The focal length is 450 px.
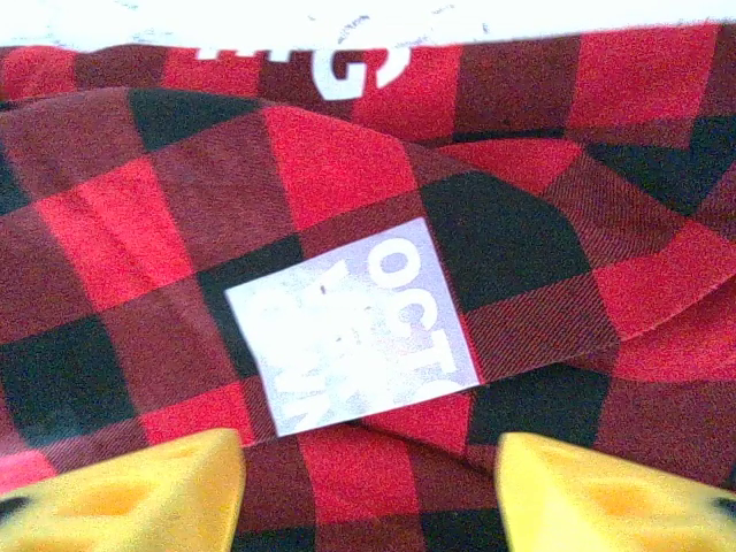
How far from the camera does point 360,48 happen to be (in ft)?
0.552

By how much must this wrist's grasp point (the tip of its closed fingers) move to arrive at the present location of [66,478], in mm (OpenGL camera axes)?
(-47, 5, 24)

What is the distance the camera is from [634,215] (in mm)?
139

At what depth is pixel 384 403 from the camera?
13.7 cm

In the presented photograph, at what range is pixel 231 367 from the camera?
14.9 cm

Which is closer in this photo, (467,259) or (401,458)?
(467,259)

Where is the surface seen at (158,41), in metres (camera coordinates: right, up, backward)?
(-0.088, 0.100, -0.188)

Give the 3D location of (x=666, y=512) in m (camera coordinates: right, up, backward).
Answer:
(0.042, -0.033, -0.063)

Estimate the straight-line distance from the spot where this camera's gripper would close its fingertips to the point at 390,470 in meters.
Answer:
0.079

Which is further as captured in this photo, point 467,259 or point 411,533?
point 411,533

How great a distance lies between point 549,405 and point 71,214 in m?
0.165

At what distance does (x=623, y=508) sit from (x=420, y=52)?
0.144 m

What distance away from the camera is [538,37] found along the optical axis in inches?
6.05

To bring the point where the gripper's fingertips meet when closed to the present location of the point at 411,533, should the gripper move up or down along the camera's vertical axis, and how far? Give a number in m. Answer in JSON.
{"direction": "down", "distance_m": 0.057}

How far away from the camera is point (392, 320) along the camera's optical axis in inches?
5.39

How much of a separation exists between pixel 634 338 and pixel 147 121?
0.527ft

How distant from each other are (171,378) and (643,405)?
15.3cm

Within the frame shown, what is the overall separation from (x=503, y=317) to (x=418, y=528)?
0.088 metres

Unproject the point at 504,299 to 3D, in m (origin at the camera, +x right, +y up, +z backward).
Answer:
(0.040, -0.006, -0.133)

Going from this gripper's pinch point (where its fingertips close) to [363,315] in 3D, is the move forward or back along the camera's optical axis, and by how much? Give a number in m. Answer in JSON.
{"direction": "forward", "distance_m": 0.045}

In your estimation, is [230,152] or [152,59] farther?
[152,59]

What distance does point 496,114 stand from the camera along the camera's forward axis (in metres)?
0.151

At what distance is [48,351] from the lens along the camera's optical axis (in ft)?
0.492

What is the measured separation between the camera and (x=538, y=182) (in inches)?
5.85

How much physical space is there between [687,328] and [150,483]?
14.2cm
